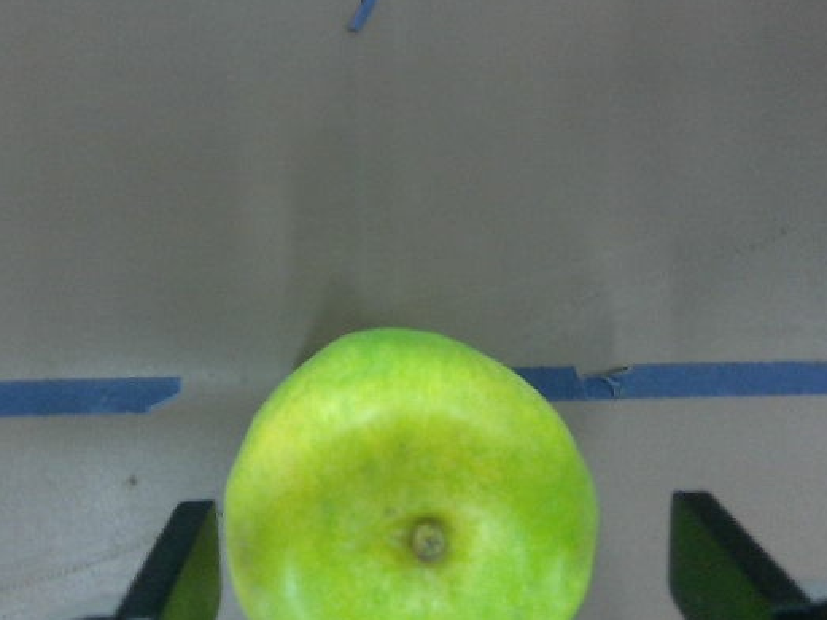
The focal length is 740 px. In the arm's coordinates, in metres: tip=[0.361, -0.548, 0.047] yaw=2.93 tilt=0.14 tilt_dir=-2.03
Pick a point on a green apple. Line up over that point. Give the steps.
Green apple: pixel (412, 487)
Where the gripper would land: (437, 512)
Gap right in the image ≈ -0.006 m
Gap up in the image ≈ 0.007 m
Image right, in the arm's axes = (cos(yaw), sin(yaw)) = (cos(2.93), sin(2.93)) = (-0.978, 0.210)
Image up, in the arm's axes = (-sin(yaw), cos(yaw)) = (-0.210, -0.978)
Move = gap right × image right + gap up × image up = -0.006 × (-0.978, 0.210) + 0.007 × (-0.210, -0.978) = (0.004, -0.008) m
Target = tip + move = (0.361, -0.548) + (0.004, -0.008) = (0.365, -0.556) m
Distance to move = √(0.004² + (-0.008)²) = 0.009 m
Already lined up (within 0.02 m)? 0.009 < 0.02, so yes
